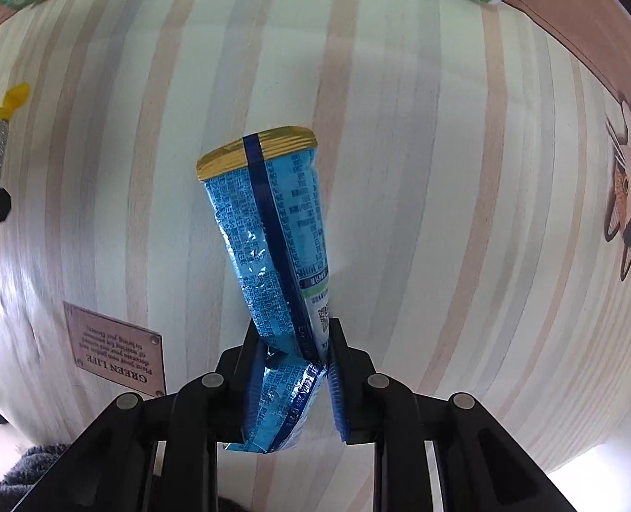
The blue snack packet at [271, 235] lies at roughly 0.084 m from the camera.
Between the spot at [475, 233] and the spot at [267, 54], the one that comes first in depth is the spot at [267, 54].
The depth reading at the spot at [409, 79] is 0.096 m.
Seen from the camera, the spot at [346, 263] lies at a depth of 0.115 m.
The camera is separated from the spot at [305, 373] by 0.101 m.
